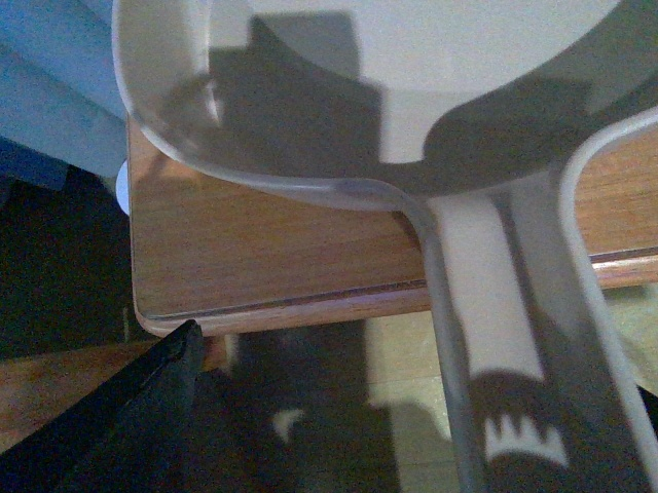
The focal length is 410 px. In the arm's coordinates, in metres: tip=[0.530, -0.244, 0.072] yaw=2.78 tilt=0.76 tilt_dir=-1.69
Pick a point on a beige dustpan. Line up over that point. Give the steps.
Beige dustpan: at (411, 91)
Spot straight below the gripper: (406, 342)
Error right in the picture ≈ 0.014 m
Error up in the picture ≈ 0.096 m
Picture right, in the arm's axes = (cos(yaw), sin(yaw)) = (cos(2.78), sin(2.78)) = (-0.935, 0.354)
Picture up, in the arm's axes = (-sin(yaw), cos(yaw)) = (-0.354, -0.935)
Move = error right * picture right + error up * picture up = 0.014 * (-0.935, 0.354) + 0.096 * (-0.354, -0.935) = (-0.047, -0.085) m
Goal = tip + move = (0.530, -0.244) + (-0.047, -0.085) = (0.483, -0.329) m
Length of the move = sqrt((-0.047)^2 + (-0.085)^2) = 0.097 m
Lined up to begin with (within 0.02 m)? 0.097 >= 0.02, so no
